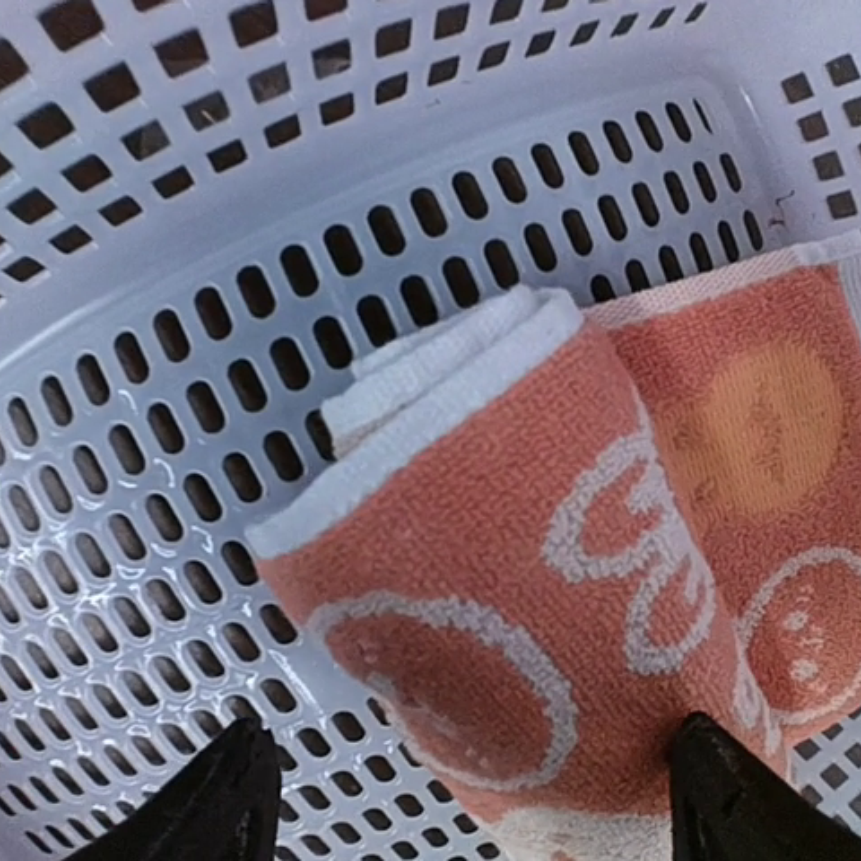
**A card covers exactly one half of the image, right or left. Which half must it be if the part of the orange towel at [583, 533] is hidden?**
Right

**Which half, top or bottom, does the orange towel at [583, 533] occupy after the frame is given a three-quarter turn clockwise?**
Top

